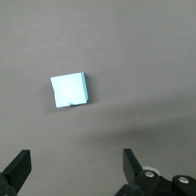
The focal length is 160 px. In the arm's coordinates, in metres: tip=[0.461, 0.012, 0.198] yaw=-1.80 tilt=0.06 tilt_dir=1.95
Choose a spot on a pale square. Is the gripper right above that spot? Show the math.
Pale square: pixel (70, 89)
Spot straight below the gripper: (87, 115)
Error right in the image: about -0.030 m
Error up in the image: about 0.064 m
Image right, in the arm's axes = (cos(yaw), sin(yaw)) = (cos(-1.80), sin(-1.80)) = (-0.227, -0.974)
Image up, in the arm's axes = (-sin(yaw), cos(yaw)) = (0.974, -0.227)
Move = error right * image right + error up * image up = -0.030 * (-0.227, -0.974) + 0.064 * (0.974, -0.227) = (0.069, 0.015) m
New position = tip + move = (0.461, 0.012) + (0.069, 0.015) = (0.530, 0.027) m
Length of the move = sqrt(0.069^2 + 0.015^2) = 0.071 m
Lined up (within 0.02 m)? 0.071 >= 0.02, so no
